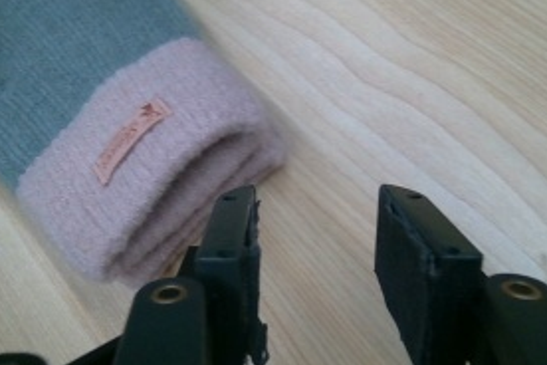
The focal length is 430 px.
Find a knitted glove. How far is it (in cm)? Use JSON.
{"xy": [108, 116], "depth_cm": 14.1}
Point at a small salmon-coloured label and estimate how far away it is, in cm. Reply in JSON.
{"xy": [153, 112], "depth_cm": 13.5}
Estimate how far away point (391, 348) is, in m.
0.148
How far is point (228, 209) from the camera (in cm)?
9.3
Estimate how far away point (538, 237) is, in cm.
15.5
